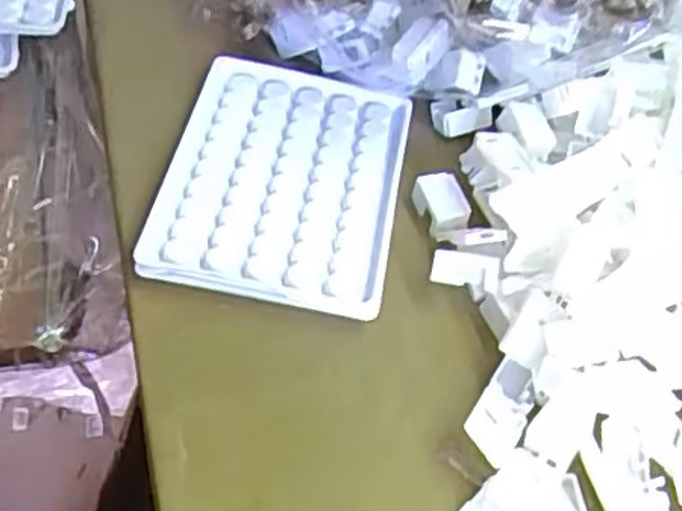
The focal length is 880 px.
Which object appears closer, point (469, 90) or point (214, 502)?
point (214, 502)

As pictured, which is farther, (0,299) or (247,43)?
(247,43)

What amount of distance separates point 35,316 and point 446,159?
0.615 feet

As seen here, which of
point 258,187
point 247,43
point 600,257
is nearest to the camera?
point 600,257

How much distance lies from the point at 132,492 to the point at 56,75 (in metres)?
0.548

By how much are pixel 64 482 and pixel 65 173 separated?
745 mm

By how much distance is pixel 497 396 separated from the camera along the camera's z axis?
0.312 m

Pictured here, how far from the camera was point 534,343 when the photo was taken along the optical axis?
1.042 ft

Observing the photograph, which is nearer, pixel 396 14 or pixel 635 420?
pixel 635 420

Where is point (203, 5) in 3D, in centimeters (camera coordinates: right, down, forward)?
(-6.6, -12.0, 42.6)

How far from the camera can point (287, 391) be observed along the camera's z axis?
1.035 ft

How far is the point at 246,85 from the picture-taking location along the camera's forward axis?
402 mm

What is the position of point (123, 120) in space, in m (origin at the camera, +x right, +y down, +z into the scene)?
(-0.098, -0.061, 0.403)

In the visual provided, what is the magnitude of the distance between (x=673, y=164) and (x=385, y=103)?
0.432 feet

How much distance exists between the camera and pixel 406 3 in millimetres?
399

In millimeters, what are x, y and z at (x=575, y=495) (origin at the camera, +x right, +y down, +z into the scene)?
(82, 84, 301)

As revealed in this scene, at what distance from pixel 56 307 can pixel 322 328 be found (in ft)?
0.391

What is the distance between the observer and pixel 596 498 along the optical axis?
302mm

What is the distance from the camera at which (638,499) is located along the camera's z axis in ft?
0.969

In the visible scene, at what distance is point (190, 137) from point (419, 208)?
102 millimetres

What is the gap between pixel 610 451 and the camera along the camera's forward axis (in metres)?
0.309

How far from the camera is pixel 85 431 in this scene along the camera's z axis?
1.110m

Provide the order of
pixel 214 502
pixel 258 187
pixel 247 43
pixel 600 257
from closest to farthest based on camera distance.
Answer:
pixel 214 502 < pixel 600 257 < pixel 258 187 < pixel 247 43
